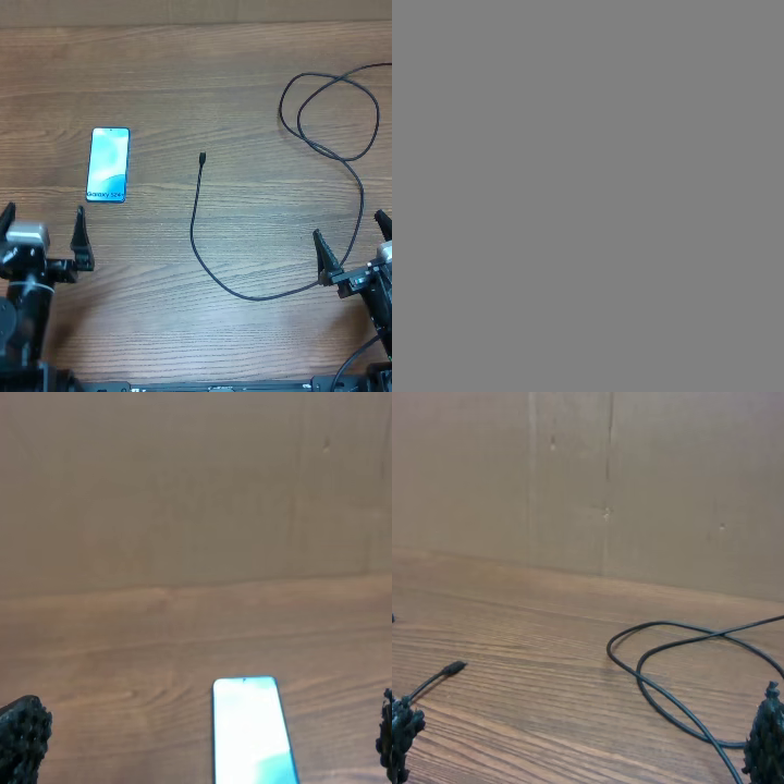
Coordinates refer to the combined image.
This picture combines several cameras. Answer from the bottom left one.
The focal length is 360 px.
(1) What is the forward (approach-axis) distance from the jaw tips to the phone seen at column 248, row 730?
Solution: About 7.5 inches along the axis.
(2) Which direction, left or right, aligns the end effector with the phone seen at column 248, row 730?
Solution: Right, that's it.
